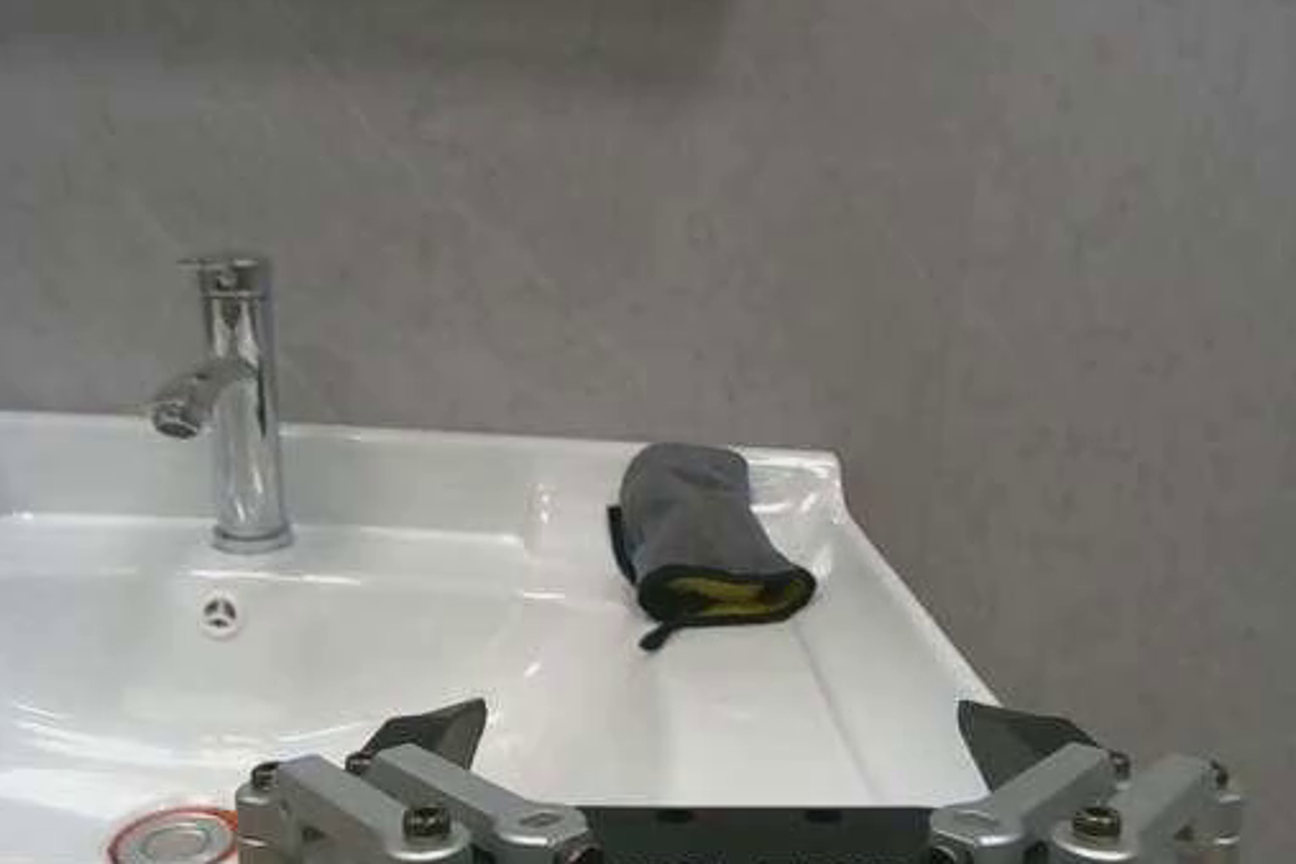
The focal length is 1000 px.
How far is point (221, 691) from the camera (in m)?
0.60
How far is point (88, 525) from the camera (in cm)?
65.8
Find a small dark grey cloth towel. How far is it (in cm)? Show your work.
Location: (706, 540)
Opposite edges: (625, 574), (755, 515)
Apparent size = sqrt((755 - 625)^2 + (574 - 515)^2) = 143 px
Physical size: about 8.8 cm
Depth = focal length * physical size / apparent size = 1000 * 8.8 / 143 = 61.5 cm
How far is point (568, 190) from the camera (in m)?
0.67
